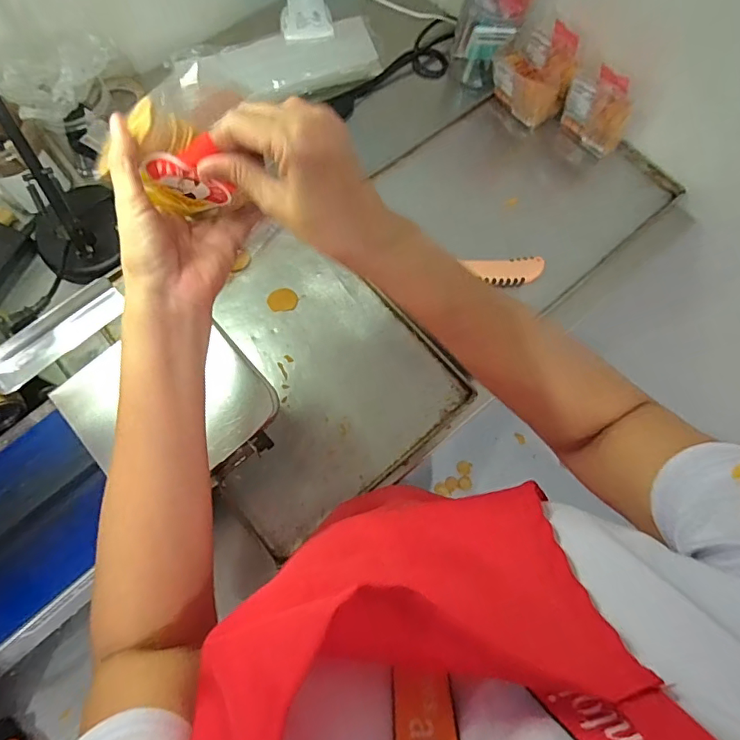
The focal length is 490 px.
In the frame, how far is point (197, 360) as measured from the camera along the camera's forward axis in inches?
12.67

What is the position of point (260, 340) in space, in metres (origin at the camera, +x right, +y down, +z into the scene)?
(-0.146, -0.039, 0.638)

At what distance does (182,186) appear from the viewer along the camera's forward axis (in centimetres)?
32.4

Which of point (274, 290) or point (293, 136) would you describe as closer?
point (293, 136)

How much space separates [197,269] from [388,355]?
1.169 ft

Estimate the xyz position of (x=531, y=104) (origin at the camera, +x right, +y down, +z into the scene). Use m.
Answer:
(0.229, -0.381, 0.709)

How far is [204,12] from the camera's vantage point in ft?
2.482

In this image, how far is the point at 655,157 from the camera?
0.746m

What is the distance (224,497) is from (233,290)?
0.896ft

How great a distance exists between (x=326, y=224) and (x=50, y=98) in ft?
1.846

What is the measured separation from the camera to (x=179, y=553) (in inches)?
12.45

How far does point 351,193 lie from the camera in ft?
0.928

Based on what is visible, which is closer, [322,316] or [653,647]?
[653,647]

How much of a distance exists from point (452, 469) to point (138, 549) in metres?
1.179

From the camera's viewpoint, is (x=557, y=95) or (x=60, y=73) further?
(x=557, y=95)

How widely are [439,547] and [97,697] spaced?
0.704ft

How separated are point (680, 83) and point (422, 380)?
1.637 feet

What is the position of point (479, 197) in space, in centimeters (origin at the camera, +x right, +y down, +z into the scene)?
(16.5, -26.6, 75.9)

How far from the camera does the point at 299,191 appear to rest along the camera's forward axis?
0.904 ft

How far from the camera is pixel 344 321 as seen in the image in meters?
0.656

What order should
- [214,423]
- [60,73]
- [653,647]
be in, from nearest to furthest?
1. [653,647]
2. [214,423]
3. [60,73]

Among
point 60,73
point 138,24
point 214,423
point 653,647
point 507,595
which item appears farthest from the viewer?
point 138,24

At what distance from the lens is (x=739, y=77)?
1.876 feet
